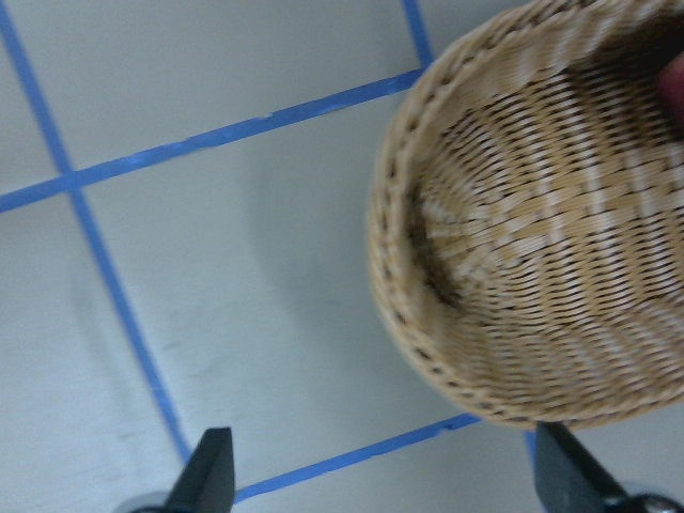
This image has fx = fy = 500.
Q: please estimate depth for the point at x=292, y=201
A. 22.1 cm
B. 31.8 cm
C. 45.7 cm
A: B
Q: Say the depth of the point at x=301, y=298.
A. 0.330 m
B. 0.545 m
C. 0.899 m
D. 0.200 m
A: A
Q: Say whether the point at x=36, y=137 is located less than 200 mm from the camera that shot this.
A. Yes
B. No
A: B
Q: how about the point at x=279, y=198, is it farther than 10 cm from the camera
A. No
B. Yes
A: B
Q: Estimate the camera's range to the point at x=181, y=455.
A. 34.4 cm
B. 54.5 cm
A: A
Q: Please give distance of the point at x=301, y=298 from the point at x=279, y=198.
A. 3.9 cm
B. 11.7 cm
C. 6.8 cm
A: C
